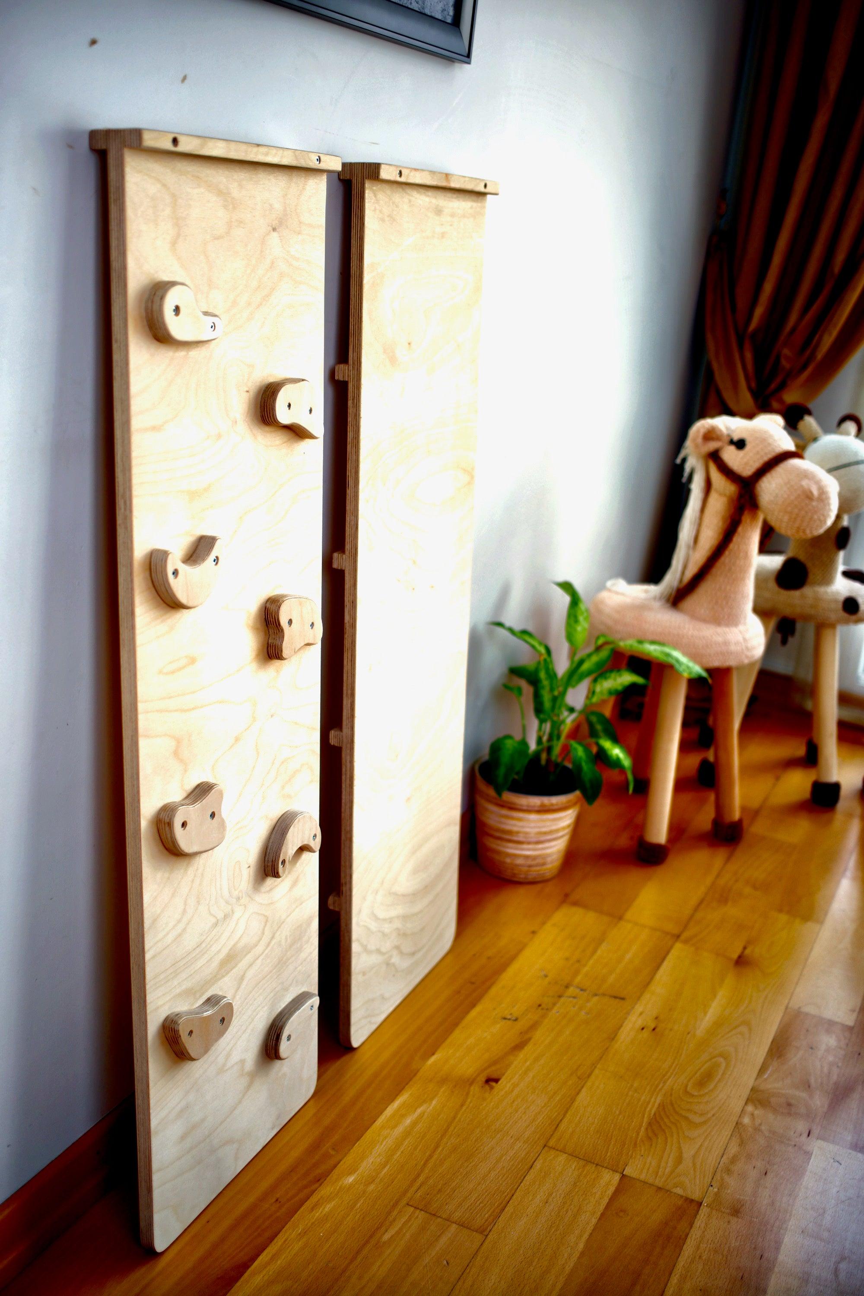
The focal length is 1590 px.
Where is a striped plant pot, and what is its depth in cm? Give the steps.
Position in the image: (522, 831)
Edge pixels: (474, 806), (565, 853)
Apparent size = sqrt((565 - 474)^2 + (853 - 806)^2) = 102 px
Physical size ≈ 14.5 cm
Depth = focal length * physical size / apparent size = 1590 * 14.5 / 102 = 226.0 cm
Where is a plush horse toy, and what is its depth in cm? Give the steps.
Position in the image: (711, 596)
Edge pixels: (645, 861), (766, 414)
Apparent size = sqrt((766 - 645)^2 + (861 - 414)^2) = 463 px
Physical size ≈ 66.9 cm
Depth = focal length * physical size / apparent size = 1590 * 66.9 / 463 = 229.7 cm
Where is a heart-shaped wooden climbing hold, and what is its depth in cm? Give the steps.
Position in the image: (193, 822)
Edge pixels: (166, 849), (222, 791)
Apparent size = sqrt((222 - 166)^2 + (849 - 791)^2) = 81 px
Physical size ≈ 8.1 cm
Depth = focal length * physical size / apparent size = 1590 * 8.1 / 81 = 159.0 cm
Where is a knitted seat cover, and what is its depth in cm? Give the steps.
Position in the image: (676, 629)
Edge pixels: (591, 608), (763, 651)
Apparent size = sqrt((763 - 591)^2 + (651 - 608)^2) = 177 px
Physical size ≈ 25.8 cm
Depth = focal length * physical size / apparent size = 1590 * 25.8 / 177 = 231.8 cm
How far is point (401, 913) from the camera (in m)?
1.982
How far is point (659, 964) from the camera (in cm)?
212.6
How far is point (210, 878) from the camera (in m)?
1.654
